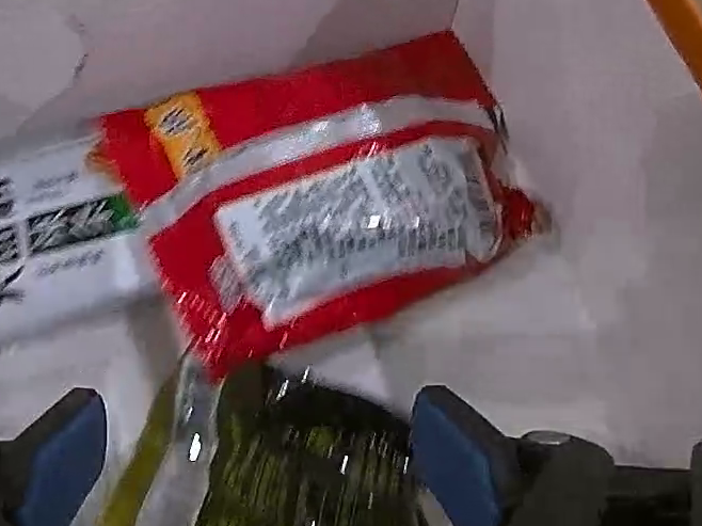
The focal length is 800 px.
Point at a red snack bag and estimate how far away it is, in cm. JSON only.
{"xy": [310, 202], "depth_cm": 21.1}
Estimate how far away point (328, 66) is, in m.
0.248
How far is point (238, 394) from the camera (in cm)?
20.2
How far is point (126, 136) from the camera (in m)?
0.239
